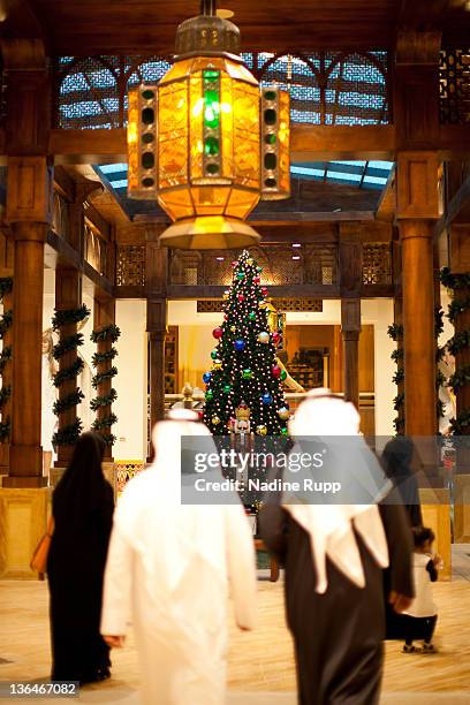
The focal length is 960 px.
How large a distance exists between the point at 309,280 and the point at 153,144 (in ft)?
42.6

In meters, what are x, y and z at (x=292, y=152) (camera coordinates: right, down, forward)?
(0.52, -1.84, 8.85)

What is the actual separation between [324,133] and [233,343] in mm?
5858

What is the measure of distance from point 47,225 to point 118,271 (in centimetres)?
852

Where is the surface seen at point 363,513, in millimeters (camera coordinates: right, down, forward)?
(469, 587, 3512)

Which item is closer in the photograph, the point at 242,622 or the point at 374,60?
the point at 242,622

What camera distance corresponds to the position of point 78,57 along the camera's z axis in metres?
9.16

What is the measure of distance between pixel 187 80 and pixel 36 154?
4.93 meters

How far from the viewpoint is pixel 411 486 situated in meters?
5.26

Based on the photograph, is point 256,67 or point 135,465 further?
point 135,465

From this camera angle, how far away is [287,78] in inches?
384

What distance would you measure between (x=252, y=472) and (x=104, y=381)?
3493 mm

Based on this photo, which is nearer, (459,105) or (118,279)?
(459,105)

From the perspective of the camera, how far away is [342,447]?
12.0ft

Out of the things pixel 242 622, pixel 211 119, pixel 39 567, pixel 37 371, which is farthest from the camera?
pixel 37 371

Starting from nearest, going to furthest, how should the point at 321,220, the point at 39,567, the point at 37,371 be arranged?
the point at 39,567, the point at 37,371, the point at 321,220

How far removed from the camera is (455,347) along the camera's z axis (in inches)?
425

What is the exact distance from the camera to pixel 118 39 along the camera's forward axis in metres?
9.02

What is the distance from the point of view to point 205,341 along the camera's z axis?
2281cm

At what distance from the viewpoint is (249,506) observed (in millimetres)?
13602

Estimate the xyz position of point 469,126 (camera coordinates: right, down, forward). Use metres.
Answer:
(2.15, -2.08, 8.83)

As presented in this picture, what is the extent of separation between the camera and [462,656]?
6008 mm

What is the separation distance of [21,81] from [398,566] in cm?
680
